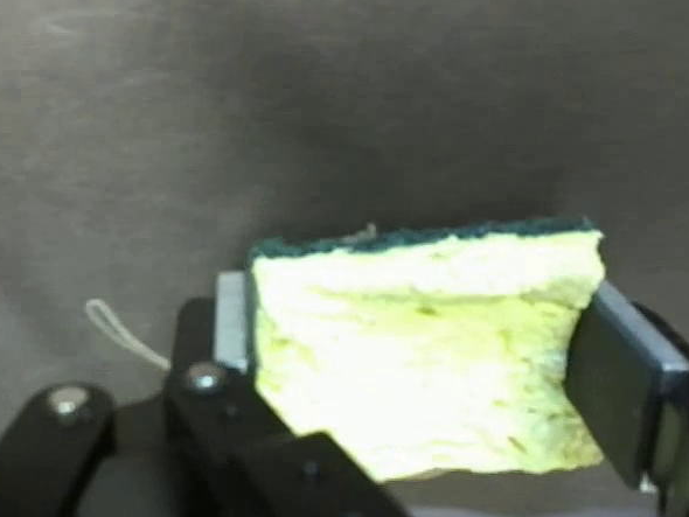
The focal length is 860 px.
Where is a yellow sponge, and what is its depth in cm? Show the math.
Location: (432, 347)
Opposite edges: (424, 230), (435, 475)
Size in pixels = sqrt((435 - 424)^2 + (475 - 230)^2) = 245 px
Real size: about 4.6 cm
Depth = focal length * real size / size in pixels = 860 * 4.6 / 245 = 16.1 cm
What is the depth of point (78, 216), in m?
0.173
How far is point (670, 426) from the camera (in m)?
0.126
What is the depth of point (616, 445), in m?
0.145
